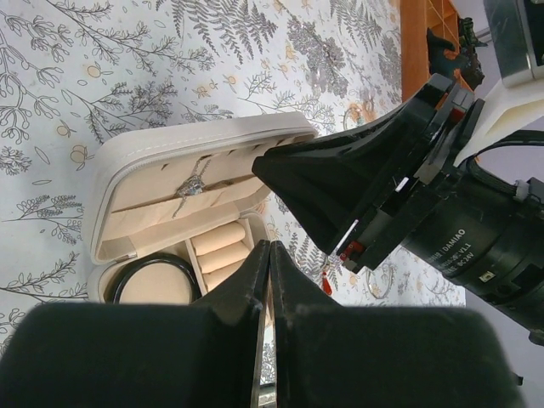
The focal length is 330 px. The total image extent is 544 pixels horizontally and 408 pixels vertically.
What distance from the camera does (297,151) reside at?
8.31 inches

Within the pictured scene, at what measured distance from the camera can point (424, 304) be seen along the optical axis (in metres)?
0.577

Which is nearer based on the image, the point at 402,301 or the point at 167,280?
the point at 167,280

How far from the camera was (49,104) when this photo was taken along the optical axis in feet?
0.755

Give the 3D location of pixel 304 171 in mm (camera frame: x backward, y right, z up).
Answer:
(-199, 19, 22)

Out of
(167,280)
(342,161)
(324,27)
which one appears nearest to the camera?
(342,161)

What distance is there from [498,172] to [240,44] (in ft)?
2.292

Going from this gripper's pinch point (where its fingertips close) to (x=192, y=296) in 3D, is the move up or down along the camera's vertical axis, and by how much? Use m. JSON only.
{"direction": "down", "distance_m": 0.056}

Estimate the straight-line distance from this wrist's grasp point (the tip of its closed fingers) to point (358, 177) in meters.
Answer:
0.065

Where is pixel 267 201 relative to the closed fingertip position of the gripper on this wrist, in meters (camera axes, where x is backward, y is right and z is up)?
(-0.207, -0.003, 0.026)

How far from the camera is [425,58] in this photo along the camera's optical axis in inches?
23.08

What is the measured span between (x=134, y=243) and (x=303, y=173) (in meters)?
0.128

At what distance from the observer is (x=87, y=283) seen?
22.7 cm

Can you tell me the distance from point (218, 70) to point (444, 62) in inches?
18.25

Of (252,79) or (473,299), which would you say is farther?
(473,299)

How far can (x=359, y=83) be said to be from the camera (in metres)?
0.515

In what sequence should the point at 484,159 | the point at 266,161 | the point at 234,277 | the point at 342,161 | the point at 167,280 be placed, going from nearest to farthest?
1. the point at 234,277
2. the point at 342,161
3. the point at 266,161
4. the point at 167,280
5. the point at 484,159

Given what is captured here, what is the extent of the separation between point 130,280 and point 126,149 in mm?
131

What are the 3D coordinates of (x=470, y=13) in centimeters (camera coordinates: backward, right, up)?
(-77.6, 46.8, 46.4)

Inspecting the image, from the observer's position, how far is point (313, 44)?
1.456 ft

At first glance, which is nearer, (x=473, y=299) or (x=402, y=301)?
(x=402, y=301)

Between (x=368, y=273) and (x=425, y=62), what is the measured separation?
396 millimetres

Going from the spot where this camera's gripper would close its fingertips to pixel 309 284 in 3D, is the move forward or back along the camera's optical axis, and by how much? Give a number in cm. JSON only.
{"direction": "back", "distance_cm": 5.3}

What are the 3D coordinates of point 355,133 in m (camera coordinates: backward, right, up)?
(-0.192, 0.048, 0.043)

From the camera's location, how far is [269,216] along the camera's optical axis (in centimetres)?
35.7

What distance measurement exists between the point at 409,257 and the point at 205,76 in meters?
0.433

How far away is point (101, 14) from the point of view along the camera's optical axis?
261mm
